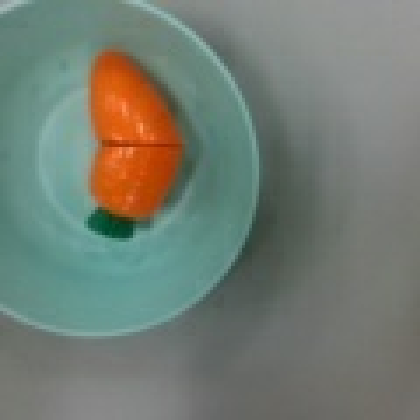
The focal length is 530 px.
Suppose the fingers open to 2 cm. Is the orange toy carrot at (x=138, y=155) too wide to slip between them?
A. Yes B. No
A
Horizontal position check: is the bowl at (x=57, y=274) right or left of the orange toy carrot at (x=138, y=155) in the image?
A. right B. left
B
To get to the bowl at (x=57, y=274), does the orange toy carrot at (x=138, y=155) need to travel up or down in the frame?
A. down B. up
A
